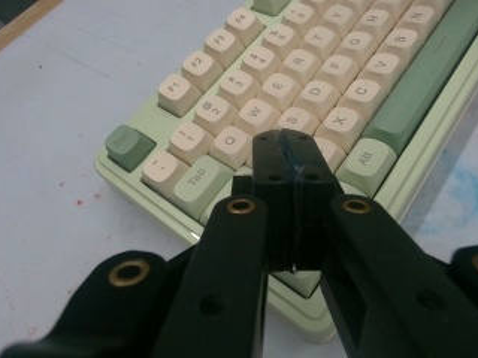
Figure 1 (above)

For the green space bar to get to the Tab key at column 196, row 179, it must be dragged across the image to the left.
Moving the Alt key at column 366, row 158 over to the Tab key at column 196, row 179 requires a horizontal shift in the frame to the left.
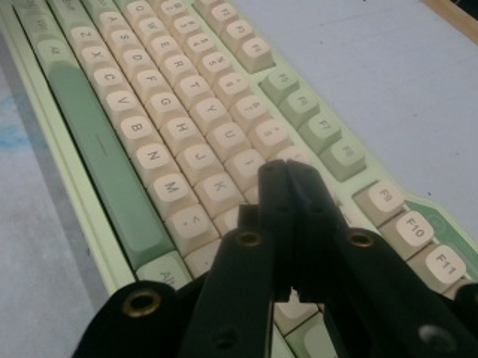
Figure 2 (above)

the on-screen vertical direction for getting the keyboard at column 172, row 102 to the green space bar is down
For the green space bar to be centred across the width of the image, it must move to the right.
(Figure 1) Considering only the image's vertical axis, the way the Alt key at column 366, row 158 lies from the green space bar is down.
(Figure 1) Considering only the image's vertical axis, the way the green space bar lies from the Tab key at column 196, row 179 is up.
